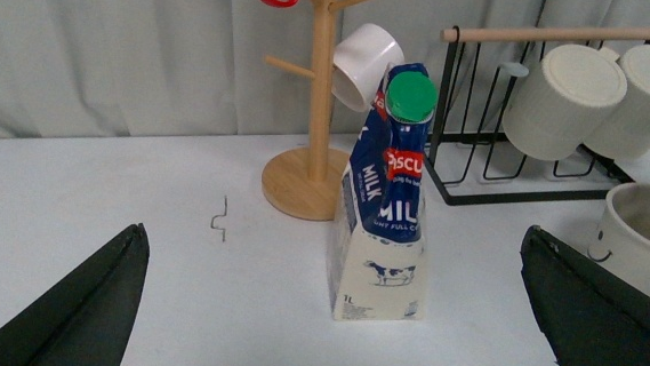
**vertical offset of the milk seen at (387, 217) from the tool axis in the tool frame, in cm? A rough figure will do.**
12 cm down.

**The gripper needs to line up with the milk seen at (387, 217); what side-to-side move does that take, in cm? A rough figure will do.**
6 cm to the right.

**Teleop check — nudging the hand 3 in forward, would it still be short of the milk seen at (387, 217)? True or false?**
True.

